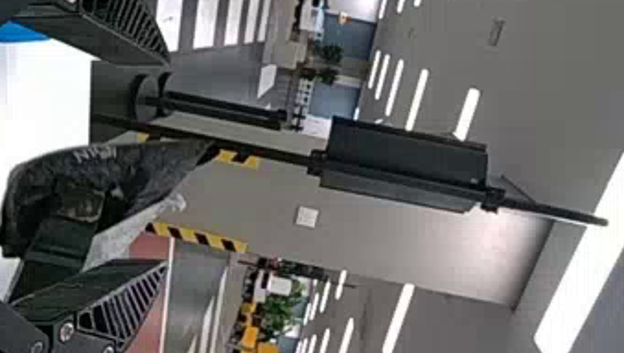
From the viewpoint of this photo, the spot at <372, 267> is 8.6 ft away.
Between the spot at <323, 72> and the spot at <549, 102>, the one that lies farther from the camera is the spot at <323, 72>.
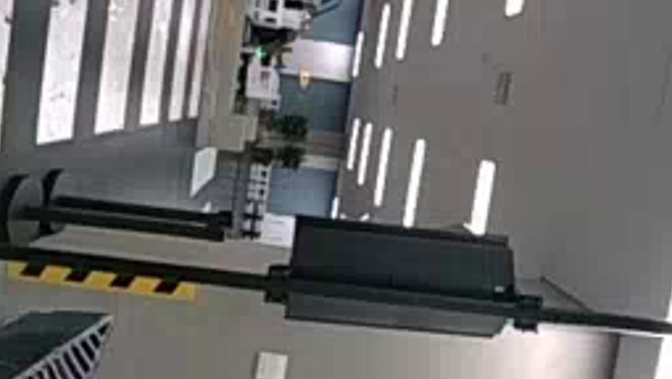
From the viewpoint of this photo, the spot at <457, 175> is 16.4 ft away.
